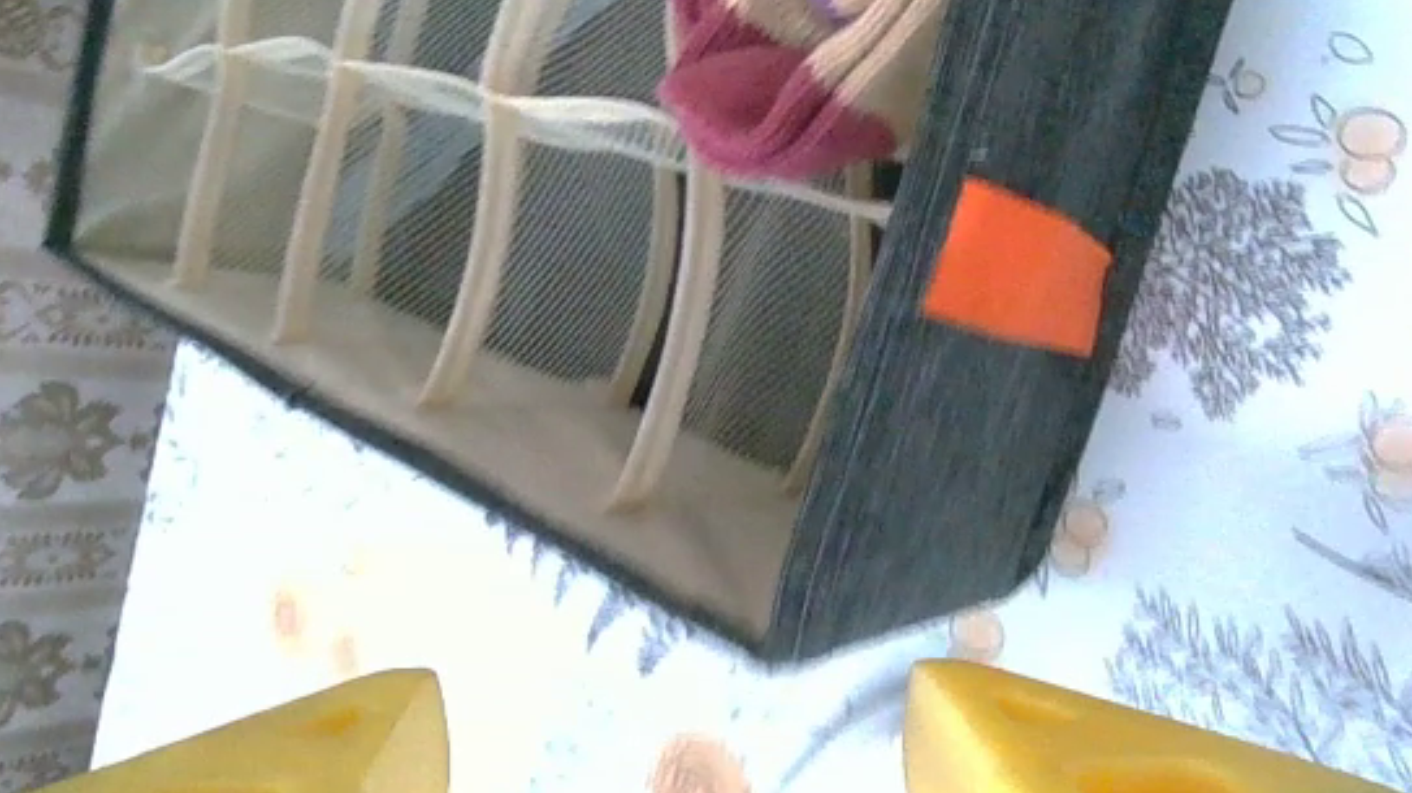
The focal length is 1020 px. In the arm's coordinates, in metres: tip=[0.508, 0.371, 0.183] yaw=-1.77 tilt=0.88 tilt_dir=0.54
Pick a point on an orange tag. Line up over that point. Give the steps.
Orange tag: pixel (1023, 271)
Where the gripper would land: (1146, 578)
Gap right in the picture ≈ 0.007 m (as if seen from straight overhead; perspective puts the point's pixel left of the landing spot)
Gap up in the picture ≈ 0.053 m
Picture right, in the arm's axes = (cos(yaw), sin(yaw)) = (cos(-1.77), sin(-1.77)) = (-0.198, -0.980)
Picture up, in the arm's axes = (-sin(yaw), cos(yaw)) = (0.980, -0.198)
Move = gap right * picture right + gap up * picture up = 0.007 * (-0.198, -0.980) + 0.053 * (0.980, -0.198) = (0.051, -0.017) m
Goal = tip + move = (0.508, 0.371) + (0.051, -0.017) = (0.559, 0.354) m
Length of the move = sqrt(0.051^2 + (-0.017)^2) = 0.054 m
Lined up before the move (within 0.02 m)? 0.054 >= 0.02, so no
